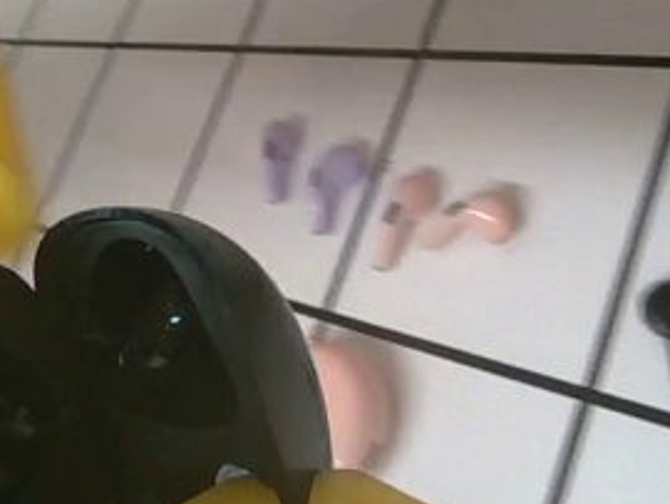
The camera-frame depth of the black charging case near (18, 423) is 84 millimetres.
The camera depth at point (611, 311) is 276 millimetres.
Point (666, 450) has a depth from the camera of 255 millimetres.
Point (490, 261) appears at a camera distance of 306 millimetres.
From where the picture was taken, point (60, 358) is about 87 millimetres away.
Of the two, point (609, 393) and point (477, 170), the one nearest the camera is point (609, 393).
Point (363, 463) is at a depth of 301 millimetres.
